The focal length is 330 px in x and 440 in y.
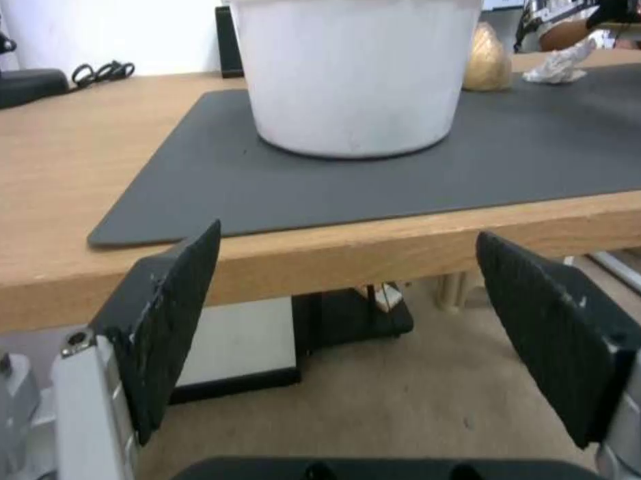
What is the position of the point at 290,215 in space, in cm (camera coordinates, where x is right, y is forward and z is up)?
(-1.8, 20.0, 1.1)

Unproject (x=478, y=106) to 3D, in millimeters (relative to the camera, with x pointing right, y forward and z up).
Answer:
(183, 384, 116)

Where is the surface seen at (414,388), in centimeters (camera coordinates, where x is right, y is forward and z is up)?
(30.6, 107.8, -36.5)

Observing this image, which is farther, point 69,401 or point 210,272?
point 210,272

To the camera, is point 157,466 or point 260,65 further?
point 157,466

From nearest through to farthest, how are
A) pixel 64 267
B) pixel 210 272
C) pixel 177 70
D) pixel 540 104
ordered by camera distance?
pixel 210 272 → pixel 64 267 → pixel 540 104 → pixel 177 70

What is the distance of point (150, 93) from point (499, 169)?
1.738 ft

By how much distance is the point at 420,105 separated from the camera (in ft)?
0.83

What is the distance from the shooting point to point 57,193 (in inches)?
9.63

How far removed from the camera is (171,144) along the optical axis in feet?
1.04

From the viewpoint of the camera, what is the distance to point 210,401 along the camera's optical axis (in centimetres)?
107.7

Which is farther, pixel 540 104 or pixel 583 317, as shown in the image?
pixel 540 104

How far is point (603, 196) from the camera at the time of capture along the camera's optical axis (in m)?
0.21

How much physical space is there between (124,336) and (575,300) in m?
0.11

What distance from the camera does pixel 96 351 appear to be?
0.07 m

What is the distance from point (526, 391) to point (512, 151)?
3.366 feet

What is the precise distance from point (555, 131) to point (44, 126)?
55.9 cm

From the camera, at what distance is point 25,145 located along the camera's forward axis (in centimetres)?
33.9

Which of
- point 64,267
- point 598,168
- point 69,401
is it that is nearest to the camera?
point 69,401

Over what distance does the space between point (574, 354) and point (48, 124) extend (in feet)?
1.73

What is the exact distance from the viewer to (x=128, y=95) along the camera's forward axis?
0.55 m

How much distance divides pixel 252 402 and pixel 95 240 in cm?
96.8

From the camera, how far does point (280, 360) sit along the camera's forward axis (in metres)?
1.09
